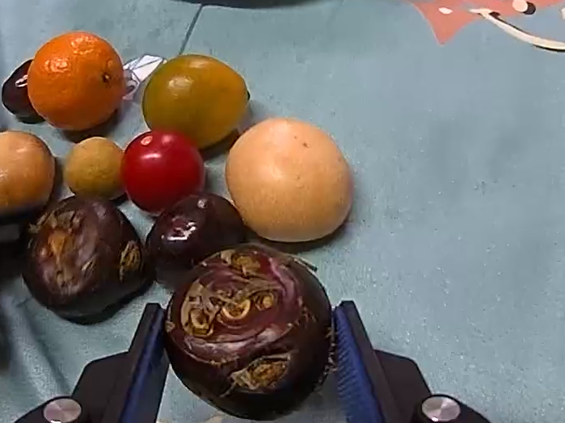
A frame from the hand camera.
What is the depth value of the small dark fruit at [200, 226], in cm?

15.7

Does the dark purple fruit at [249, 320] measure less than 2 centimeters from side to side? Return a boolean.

False

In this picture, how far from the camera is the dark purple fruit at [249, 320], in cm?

10.7

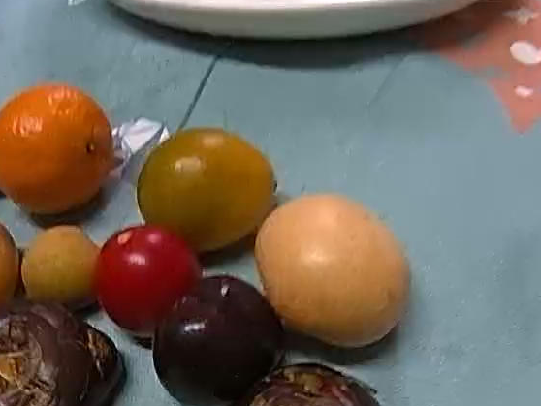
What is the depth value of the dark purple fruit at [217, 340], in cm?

14.4

